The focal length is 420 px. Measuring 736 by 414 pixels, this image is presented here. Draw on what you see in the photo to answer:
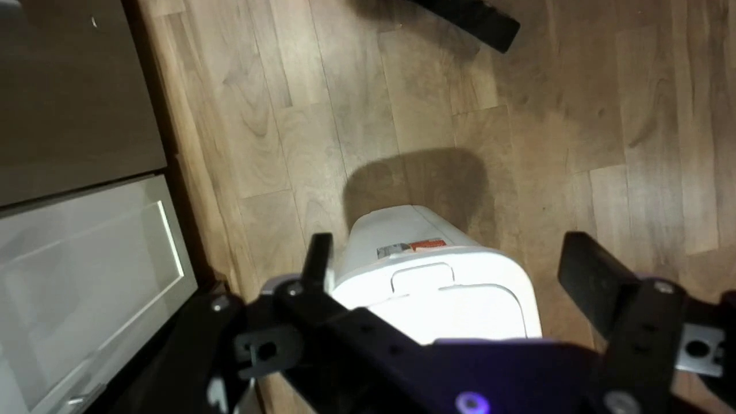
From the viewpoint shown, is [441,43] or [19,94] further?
[441,43]

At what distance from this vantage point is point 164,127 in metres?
1.113

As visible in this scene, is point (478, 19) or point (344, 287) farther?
point (478, 19)

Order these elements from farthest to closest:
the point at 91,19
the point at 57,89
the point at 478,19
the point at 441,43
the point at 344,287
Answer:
the point at 441,43, the point at 478,19, the point at 91,19, the point at 57,89, the point at 344,287

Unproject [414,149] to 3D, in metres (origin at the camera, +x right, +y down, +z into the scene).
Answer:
(0.119, -0.158, 1.145)

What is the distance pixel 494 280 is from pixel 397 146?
0.624m

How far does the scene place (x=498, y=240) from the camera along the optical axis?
119.1 centimetres

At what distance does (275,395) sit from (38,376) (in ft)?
2.582

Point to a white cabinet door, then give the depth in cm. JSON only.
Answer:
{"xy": [98, 276], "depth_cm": 71.3}

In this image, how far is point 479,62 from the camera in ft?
3.642

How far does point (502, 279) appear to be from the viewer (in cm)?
58.7

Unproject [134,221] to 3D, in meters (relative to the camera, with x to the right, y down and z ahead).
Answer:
(-0.475, 0.027, 0.849)

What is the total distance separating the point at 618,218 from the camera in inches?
46.82

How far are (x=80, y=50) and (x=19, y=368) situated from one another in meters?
0.563

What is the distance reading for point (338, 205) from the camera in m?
1.166

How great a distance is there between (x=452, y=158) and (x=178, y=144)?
736mm

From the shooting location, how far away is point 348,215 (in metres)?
1.172

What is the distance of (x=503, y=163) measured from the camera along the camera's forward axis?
1.156m
